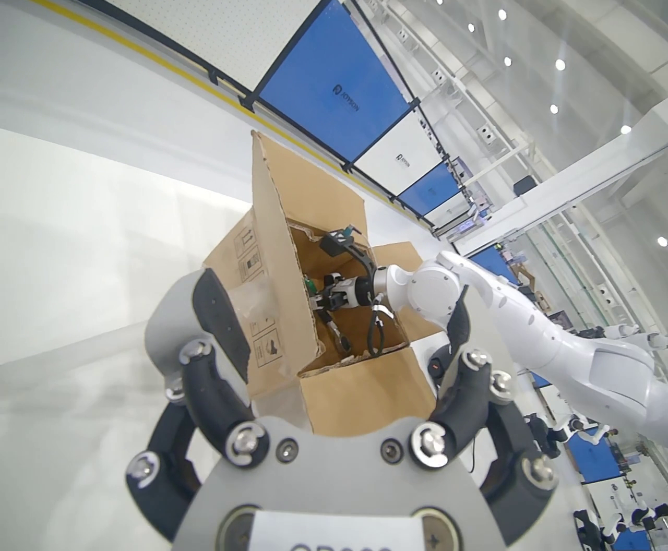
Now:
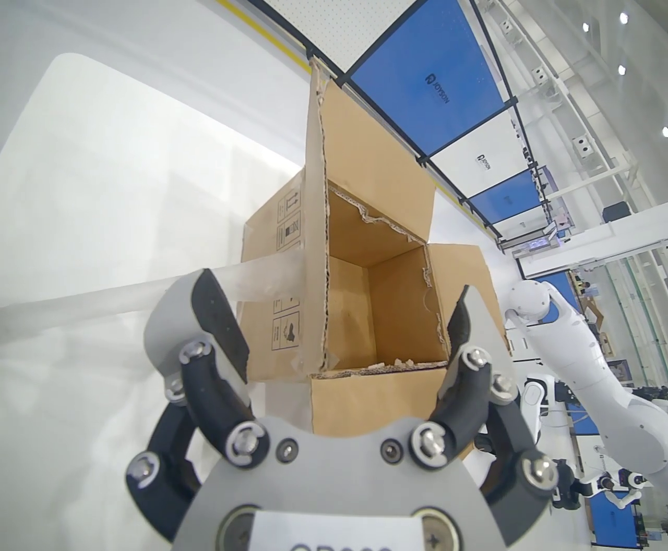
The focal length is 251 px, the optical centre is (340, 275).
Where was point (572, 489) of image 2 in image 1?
[549, 438]
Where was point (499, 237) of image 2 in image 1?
[432, 226]
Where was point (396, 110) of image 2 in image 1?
[312, 123]
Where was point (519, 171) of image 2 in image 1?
[435, 165]
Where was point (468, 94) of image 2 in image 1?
[375, 100]
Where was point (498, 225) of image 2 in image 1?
[428, 215]
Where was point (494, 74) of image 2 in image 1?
[397, 82]
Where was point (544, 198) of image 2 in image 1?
[461, 185]
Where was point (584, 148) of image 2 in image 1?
[488, 135]
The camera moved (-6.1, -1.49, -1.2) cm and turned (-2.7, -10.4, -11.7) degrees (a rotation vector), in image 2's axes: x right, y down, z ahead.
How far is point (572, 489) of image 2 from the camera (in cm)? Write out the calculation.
In image 1: (549, 438)
Lens distortion: too large to triangulate
Depth ≈ 311.9 cm
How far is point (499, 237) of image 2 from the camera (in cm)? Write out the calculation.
In image 1: (432, 226)
Lens distortion: small
Without the rotation = (432, 226) rotated by (2.7, 10.4, 11.7) degrees = (499, 235)
Shift in y = 235 - 237 = -2 px, too small to triangulate
Depth ≈ 540.4 cm
